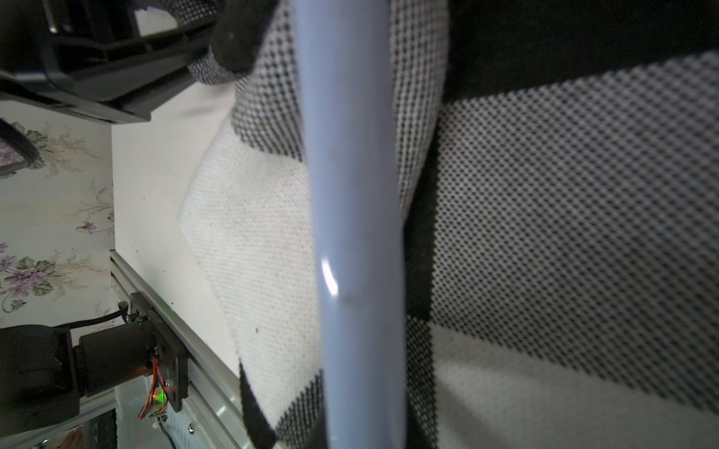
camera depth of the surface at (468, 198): 0.069 m
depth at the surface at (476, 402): 0.075 m
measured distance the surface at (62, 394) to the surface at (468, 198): 0.403 m
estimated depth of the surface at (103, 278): 0.509 m
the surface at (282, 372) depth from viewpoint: 0.077 m
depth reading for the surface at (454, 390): 0.077 m
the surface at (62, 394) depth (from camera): 0.247 m
